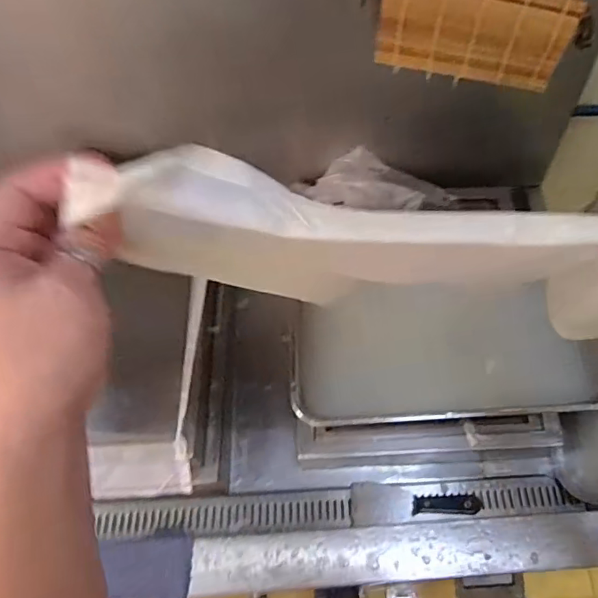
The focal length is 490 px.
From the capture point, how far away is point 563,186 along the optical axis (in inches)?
56.09

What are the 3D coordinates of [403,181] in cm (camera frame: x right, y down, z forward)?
(20.1, -21.4, 95.2)

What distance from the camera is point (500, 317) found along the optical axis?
75.2cm

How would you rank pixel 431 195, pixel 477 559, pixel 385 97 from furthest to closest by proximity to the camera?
pixel 385 97 → pixel 431 195 → pixel 477 559

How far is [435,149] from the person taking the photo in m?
1.083

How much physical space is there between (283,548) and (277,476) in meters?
0.142

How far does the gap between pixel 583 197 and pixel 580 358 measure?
2.943ft

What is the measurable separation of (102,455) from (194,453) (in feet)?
0.391

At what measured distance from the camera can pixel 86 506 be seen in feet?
1.041

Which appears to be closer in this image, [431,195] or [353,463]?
[353,463]

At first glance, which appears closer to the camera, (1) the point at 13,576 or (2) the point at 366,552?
(1) the point at 13,576

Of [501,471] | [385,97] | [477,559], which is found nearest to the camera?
[477,559]

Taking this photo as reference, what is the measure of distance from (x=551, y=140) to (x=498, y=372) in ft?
1.566

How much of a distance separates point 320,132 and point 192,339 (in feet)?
1.824

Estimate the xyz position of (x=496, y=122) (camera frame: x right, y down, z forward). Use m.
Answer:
(0.396, -0.346, 0.999)

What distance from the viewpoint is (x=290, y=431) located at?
838 millimetres

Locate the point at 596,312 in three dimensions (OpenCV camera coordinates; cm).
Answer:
(28.3, 1.2, 43.8)

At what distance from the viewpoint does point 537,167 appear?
38.39 inches

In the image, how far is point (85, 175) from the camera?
248 millimetres

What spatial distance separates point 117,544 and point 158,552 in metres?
0.061

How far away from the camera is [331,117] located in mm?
1105

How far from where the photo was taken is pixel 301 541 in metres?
0.683

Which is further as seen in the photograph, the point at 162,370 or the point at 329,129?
the point at 329,129
